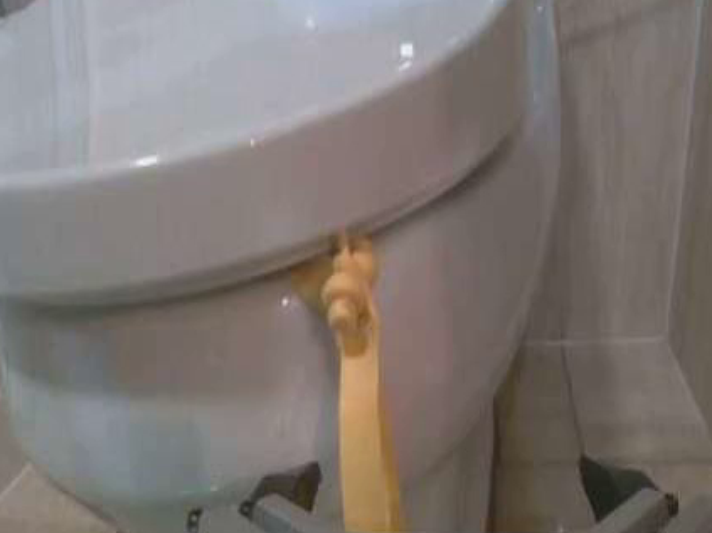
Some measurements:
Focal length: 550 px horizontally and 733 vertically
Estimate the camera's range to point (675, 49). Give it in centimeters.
70.8
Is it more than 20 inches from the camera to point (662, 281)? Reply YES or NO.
YES
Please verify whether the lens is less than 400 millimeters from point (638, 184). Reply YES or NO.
NO
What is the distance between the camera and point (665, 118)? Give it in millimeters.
730
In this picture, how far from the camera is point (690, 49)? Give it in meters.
0.703
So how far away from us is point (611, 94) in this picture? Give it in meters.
0.740
